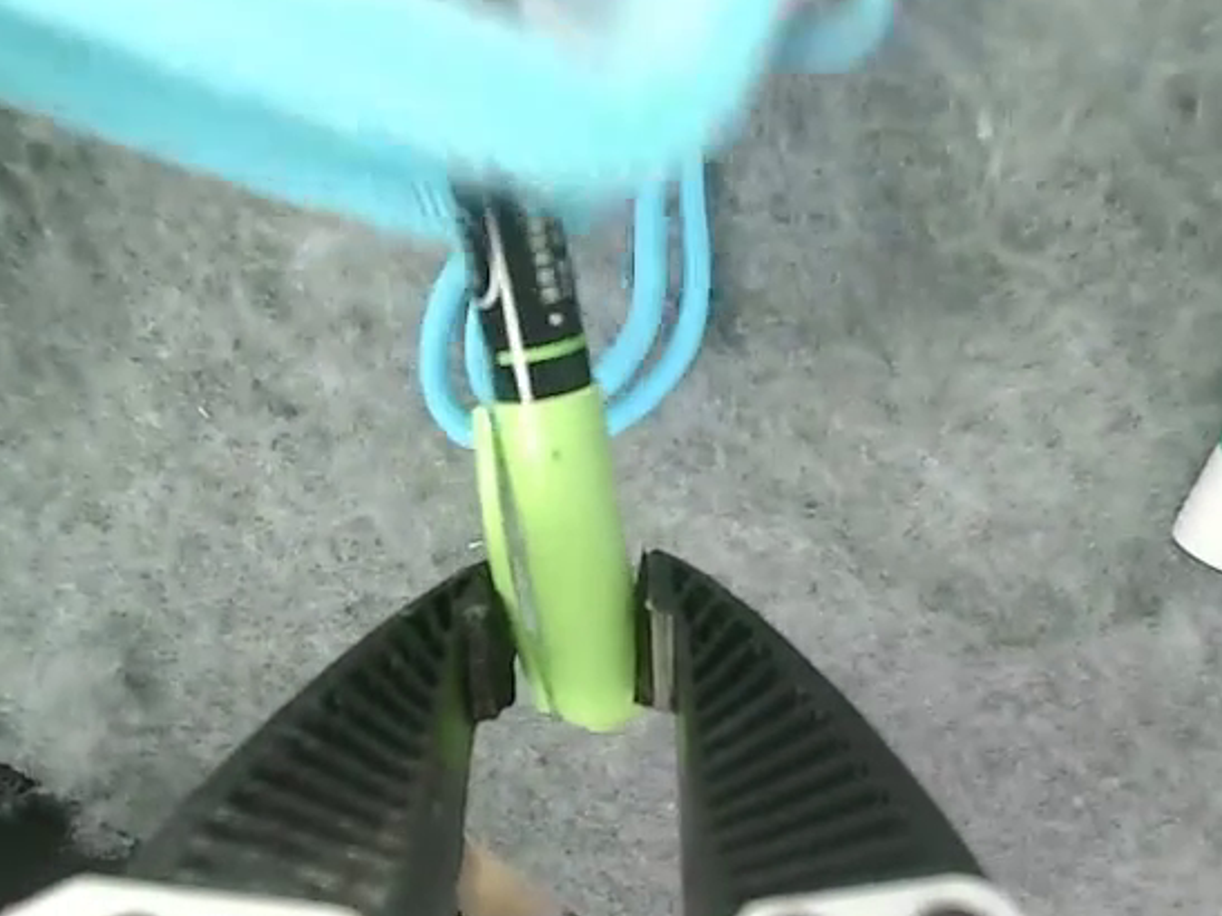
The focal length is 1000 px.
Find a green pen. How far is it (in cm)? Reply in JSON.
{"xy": [559, 555], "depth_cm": 11.6}
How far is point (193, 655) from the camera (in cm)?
23.6
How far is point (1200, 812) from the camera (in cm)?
25.1
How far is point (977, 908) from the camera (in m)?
0.08
